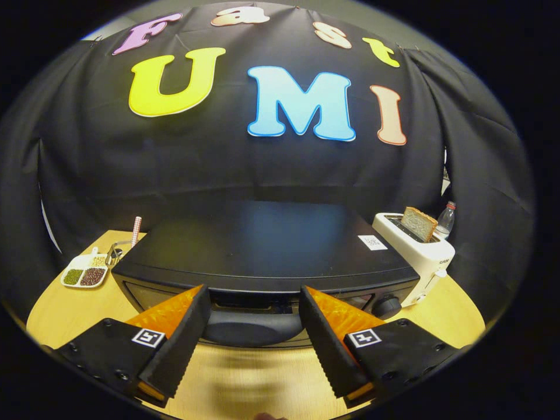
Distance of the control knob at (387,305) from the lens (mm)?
164
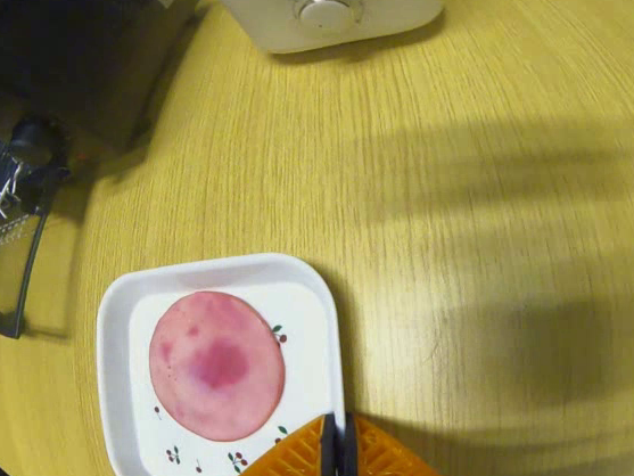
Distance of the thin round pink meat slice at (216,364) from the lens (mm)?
170
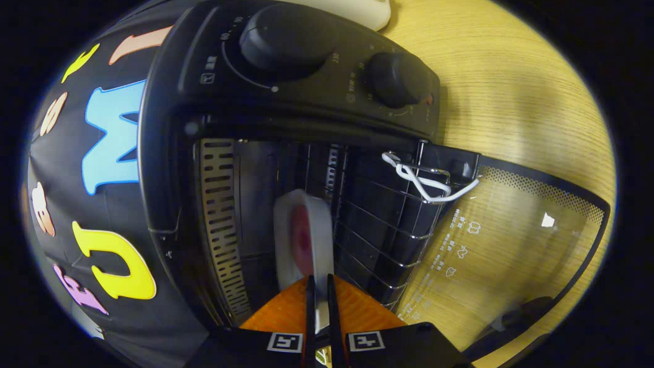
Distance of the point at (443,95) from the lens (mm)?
149
